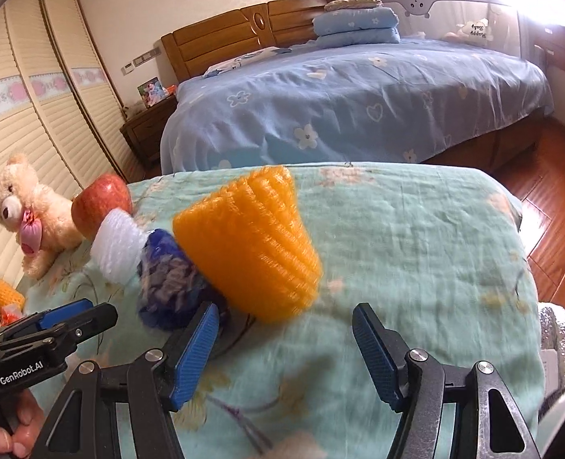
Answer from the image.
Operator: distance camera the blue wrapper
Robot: 5.1 inches
